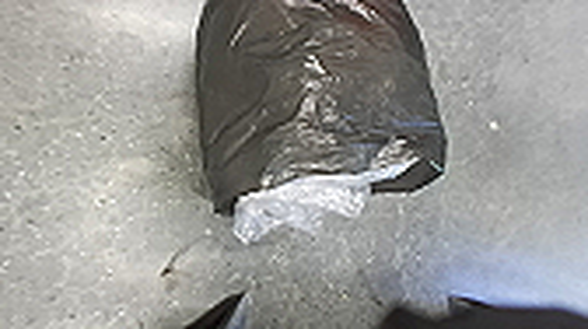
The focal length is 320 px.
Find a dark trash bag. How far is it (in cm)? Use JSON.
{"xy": [316, 103], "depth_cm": 26.7}
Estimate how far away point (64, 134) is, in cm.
41.2
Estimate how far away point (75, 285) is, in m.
0.419
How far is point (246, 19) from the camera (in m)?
0.295
